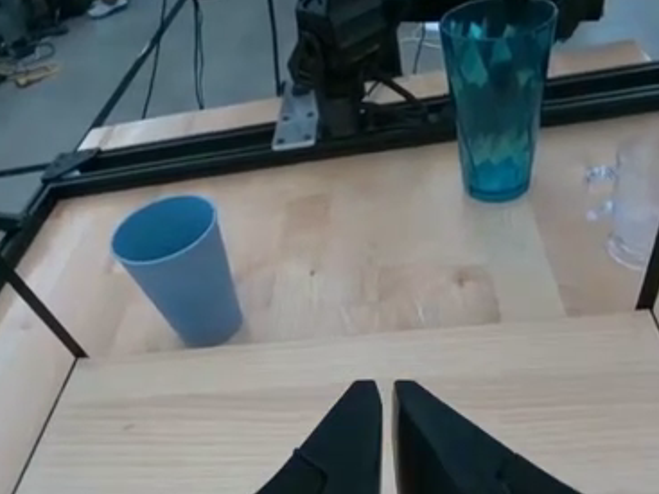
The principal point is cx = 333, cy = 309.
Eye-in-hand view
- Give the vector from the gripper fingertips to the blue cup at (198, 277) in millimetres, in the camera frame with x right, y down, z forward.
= [-109, -43, 315]
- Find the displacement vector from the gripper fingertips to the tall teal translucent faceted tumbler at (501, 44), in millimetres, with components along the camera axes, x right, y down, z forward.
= [117, -220, 327]
